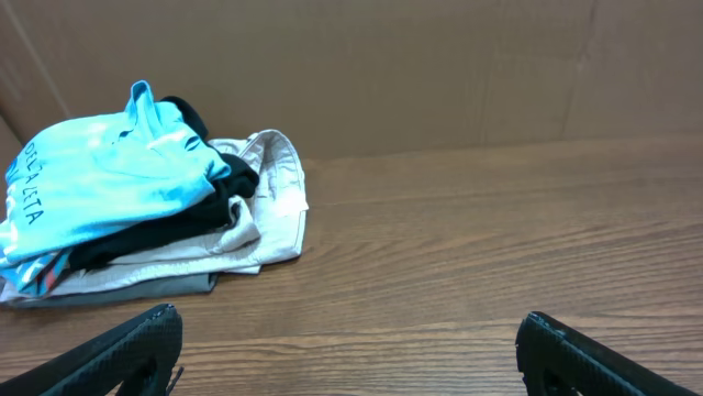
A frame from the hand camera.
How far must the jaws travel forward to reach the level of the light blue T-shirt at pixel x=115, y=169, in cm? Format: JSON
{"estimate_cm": 25.1}
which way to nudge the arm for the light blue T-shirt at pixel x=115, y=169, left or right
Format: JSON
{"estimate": "left"}
